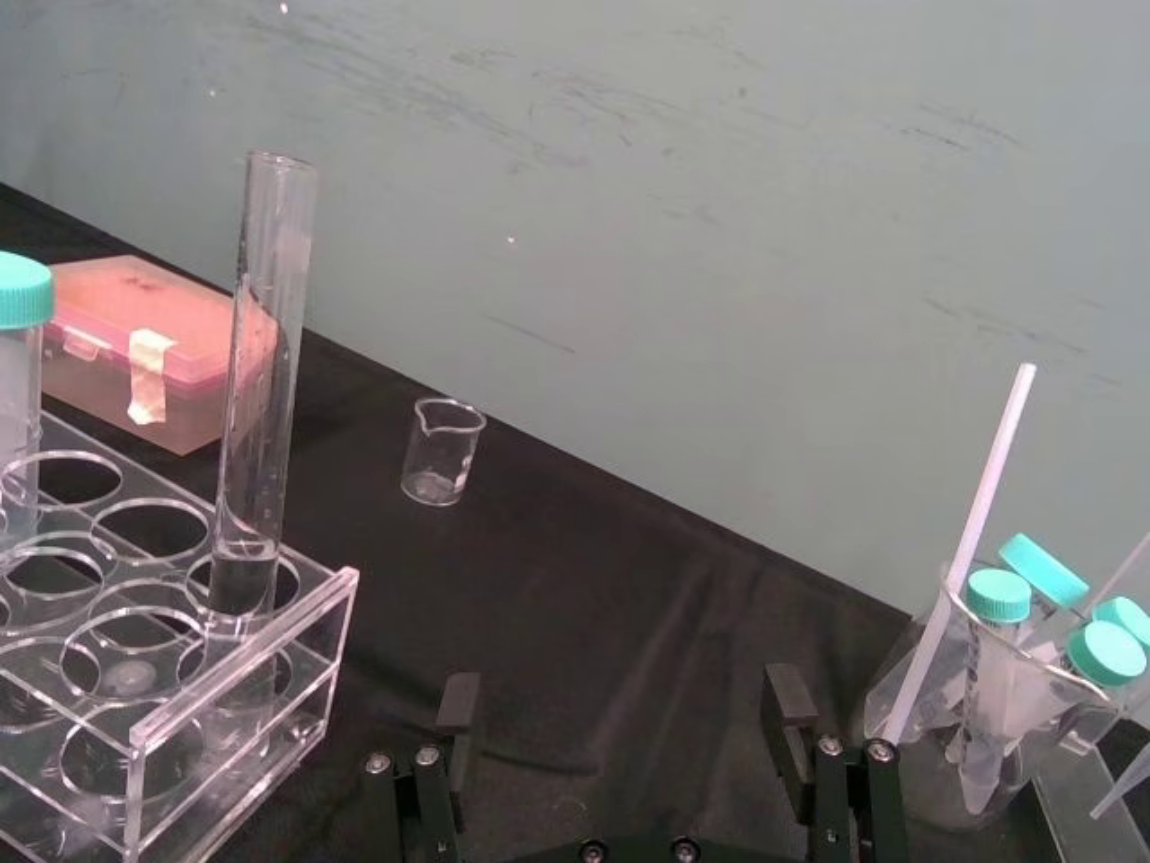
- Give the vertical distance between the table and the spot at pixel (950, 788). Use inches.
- 0.7 inches.
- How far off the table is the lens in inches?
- 8.9 inches.
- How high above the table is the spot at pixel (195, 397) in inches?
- 1.4 inches.
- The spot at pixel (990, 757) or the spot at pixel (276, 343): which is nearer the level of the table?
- The spot at pixel (990, 757).
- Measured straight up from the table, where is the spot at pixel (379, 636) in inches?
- 0.0 inches.
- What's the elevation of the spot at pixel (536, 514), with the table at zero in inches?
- 0.0 inches.
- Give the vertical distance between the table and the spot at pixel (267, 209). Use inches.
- 6.8 inches.
